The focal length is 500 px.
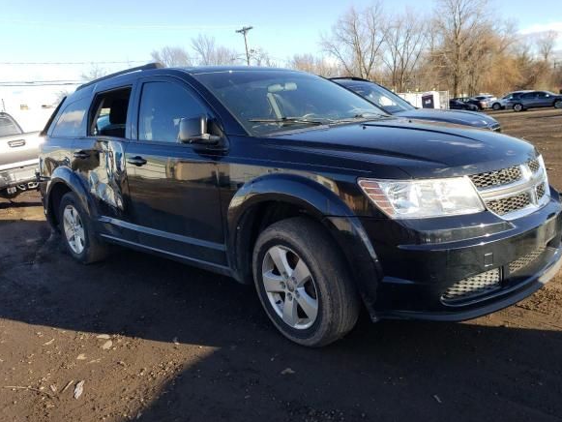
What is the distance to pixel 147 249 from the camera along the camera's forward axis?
4.39 meters

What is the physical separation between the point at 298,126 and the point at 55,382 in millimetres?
2385

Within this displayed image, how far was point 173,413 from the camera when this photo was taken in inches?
108

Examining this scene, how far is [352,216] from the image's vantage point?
9.13 ft

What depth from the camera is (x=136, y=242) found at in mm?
4480

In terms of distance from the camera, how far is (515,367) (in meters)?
2.87

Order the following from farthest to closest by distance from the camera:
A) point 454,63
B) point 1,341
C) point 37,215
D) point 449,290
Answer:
point 454,63 → point 37,215 → point 1,341 → point 449,290

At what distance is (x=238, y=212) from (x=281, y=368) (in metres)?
1.05

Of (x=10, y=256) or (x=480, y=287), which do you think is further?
(x=10, y=256)

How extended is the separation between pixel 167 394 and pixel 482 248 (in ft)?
6.47

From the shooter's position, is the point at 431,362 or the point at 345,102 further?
the point at 345,102

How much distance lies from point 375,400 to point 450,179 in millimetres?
1256

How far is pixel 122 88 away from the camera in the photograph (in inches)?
184

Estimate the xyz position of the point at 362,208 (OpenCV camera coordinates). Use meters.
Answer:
(0.44, -0.01, 2.75)

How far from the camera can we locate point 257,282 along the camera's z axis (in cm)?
347

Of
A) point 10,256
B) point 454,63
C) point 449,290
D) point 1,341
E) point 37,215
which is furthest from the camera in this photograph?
point 454,63

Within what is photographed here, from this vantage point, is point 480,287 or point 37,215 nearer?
point 480,287

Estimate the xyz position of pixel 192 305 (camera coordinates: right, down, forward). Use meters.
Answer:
(-0.75, 0.79, 4.20)

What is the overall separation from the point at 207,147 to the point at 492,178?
1.88 metres

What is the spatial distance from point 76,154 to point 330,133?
2.99 metres

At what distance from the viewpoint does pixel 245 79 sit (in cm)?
406

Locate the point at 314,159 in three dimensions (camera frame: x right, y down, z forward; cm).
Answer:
(20, -31, 300)

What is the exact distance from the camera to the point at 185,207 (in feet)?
12.7
